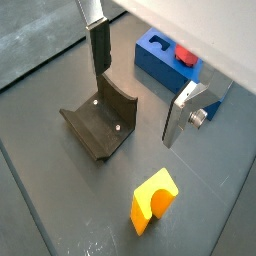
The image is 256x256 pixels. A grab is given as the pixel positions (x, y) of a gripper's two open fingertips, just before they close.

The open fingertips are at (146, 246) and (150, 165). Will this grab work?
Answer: Yes

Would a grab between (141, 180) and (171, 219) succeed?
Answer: Yes

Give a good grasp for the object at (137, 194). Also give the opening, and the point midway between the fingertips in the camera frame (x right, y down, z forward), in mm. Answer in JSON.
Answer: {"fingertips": [[142, 167], [162, 229]], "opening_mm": 67, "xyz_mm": [36, 69, 212]}

